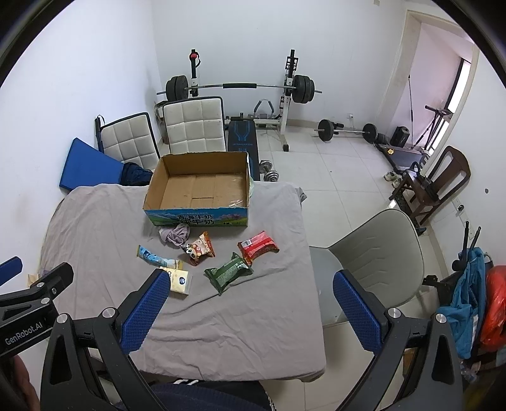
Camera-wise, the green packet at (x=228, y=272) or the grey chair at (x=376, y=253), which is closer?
the green packet
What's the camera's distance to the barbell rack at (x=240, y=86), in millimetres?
1582 mm
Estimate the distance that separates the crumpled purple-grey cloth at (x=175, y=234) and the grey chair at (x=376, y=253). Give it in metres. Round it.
0.74 m
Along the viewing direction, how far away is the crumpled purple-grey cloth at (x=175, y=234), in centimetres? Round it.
57 cm
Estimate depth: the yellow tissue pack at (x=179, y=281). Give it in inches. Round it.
19 in
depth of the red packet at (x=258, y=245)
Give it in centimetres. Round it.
58 cm
